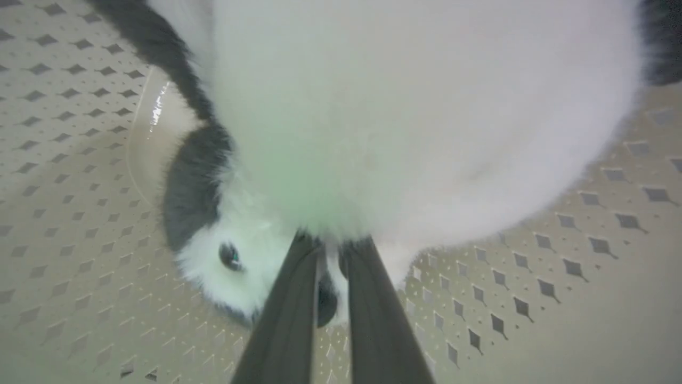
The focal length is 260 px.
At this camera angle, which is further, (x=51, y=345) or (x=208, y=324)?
(x=208, y=324)

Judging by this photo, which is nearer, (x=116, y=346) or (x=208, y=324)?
(x=116, y=346)

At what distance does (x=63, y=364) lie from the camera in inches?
4.55

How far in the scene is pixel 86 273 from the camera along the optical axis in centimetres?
14.0

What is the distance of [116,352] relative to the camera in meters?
0.13

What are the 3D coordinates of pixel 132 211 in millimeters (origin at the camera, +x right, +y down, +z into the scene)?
(-137, 17, 173)

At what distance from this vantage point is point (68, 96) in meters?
0.13

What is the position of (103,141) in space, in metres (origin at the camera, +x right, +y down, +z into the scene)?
(-0.151, -0.029, 0.166)

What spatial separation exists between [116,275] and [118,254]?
0.01m

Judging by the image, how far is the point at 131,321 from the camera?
0.472 feet

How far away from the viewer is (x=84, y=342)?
0.13 metres

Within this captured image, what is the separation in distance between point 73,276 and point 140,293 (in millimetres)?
35

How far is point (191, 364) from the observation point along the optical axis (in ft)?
0.49

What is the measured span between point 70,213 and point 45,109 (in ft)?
0.20

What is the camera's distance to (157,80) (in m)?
0.18

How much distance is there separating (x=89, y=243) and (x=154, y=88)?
0.351 feet
